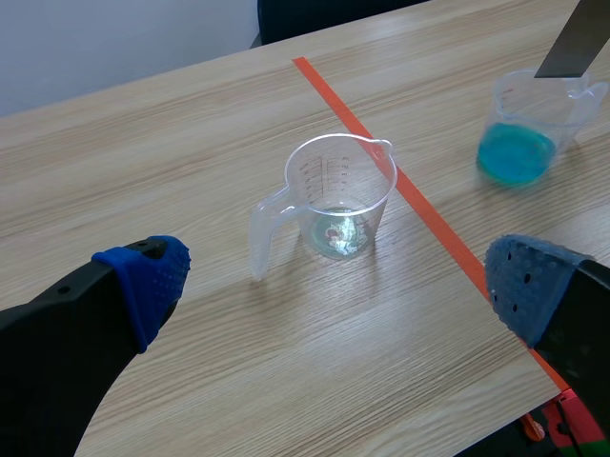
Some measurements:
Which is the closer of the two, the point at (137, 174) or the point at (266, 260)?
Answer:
The point at (266, 260).
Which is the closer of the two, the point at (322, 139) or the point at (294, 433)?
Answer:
The point at (294, 433).
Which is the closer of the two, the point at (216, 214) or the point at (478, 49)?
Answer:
The point at (216, 214).
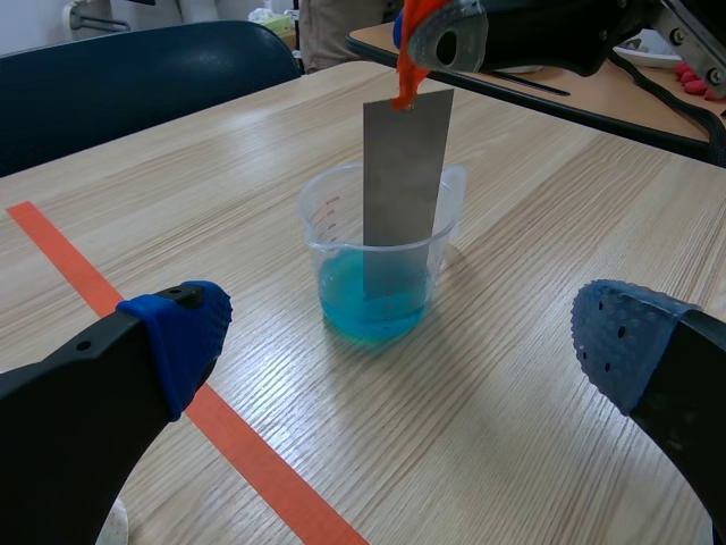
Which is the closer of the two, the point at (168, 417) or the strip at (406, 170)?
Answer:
The point at (168, 417).
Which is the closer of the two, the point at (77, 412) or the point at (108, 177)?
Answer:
The point at (77, 412).
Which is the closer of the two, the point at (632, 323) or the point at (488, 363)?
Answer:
The point at (632, 323).
